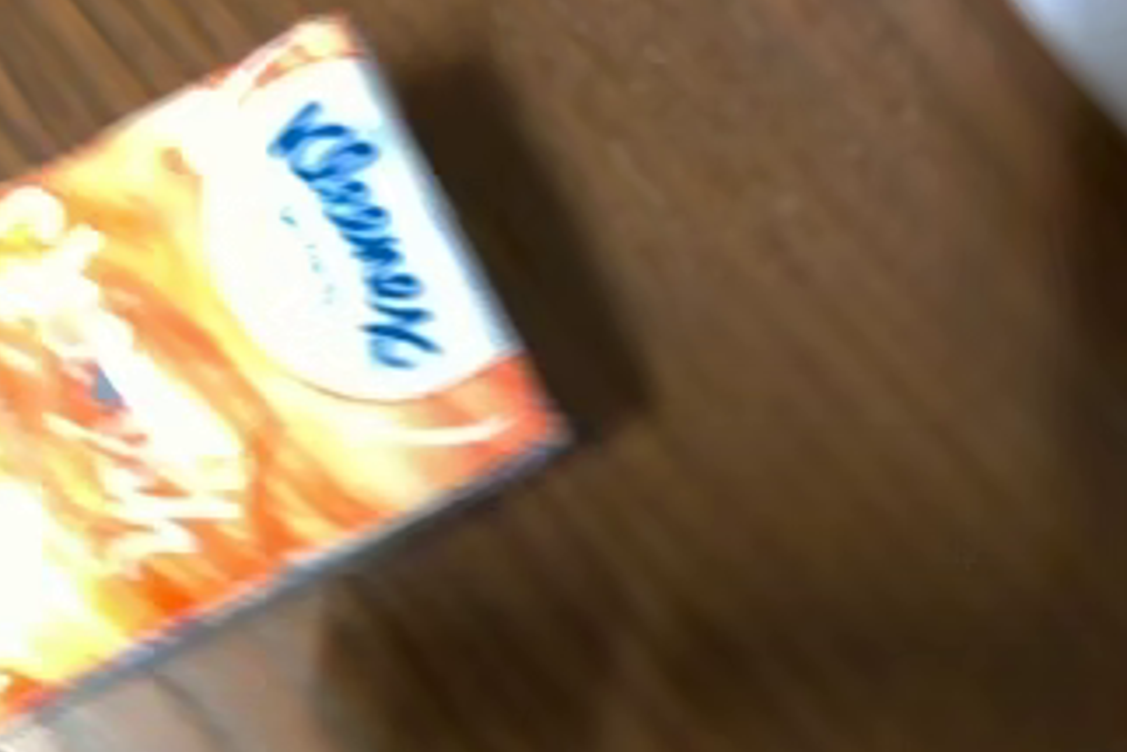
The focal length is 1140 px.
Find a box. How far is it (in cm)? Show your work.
Position in the image: (159, 376)
Edges: (42, 169), (261, 595)
Size in the image = √((261 - 42)² + (595 - 169)²) = 479 px
Real size ≈ 4.9 cm
Distance = focal length · real size / size in the image = 1140 · 4.9 / 479 = 11.7 cm
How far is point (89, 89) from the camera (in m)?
0.14
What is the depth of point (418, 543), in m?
0.14
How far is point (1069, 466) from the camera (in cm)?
14.4
